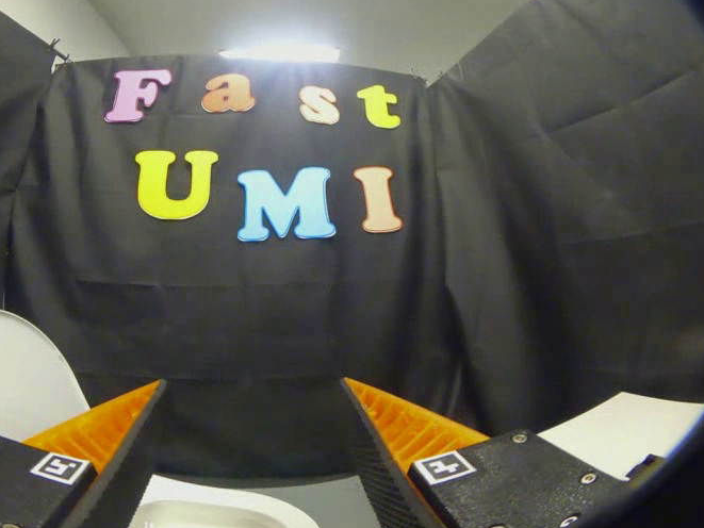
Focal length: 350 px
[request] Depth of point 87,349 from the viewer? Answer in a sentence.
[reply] Point 87,349 sits 0.93 metres from the camera.
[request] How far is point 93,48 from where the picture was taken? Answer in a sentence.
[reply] The distance between the lens and point 93,48 is 1.61 metres.
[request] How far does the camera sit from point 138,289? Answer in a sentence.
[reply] Seen from the camera, point 138,289 lies at a depth of 1.04 metres.
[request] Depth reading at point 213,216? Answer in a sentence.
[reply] The camera depth at point 213,216 is 1.17 metres.
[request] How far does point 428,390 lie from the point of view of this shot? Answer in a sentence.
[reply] The photo places point 428,390 at a depth of 1.23 metres.
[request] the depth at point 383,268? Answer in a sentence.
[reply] The photo places point 383,268 at a depth of 1.30 metres.
